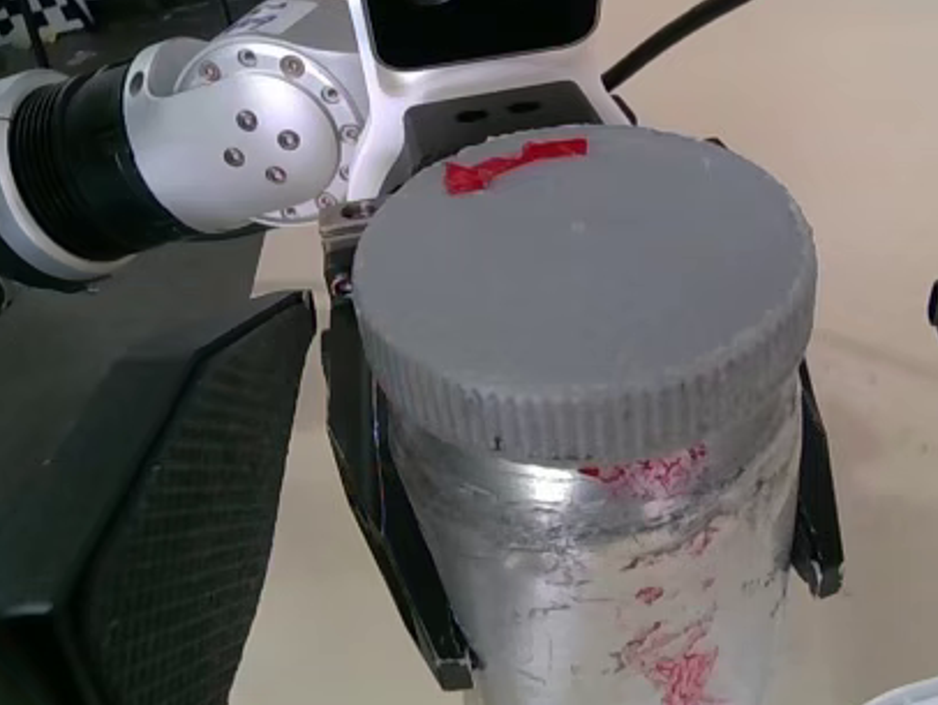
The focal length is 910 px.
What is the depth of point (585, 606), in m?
0.089
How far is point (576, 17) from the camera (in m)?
0.165
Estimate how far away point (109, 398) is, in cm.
6.9
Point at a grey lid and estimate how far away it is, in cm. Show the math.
Pixel: (608, 303)
Endpoints: (356, 294), (814, 294)
Span in the image = 814 - 356 = 458 px
Actual span ≈ 4.2 cm
Distance from the camera = focal length × actual span / span in the image = 910 × 4.2 / 458 = 8.3 cm
